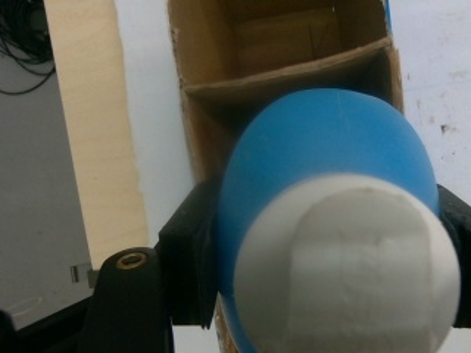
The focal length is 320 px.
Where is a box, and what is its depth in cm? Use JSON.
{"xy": [261, 49], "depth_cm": 30.5}
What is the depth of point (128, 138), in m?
0.345
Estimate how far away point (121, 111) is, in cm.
34.4
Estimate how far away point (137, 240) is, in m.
0.352
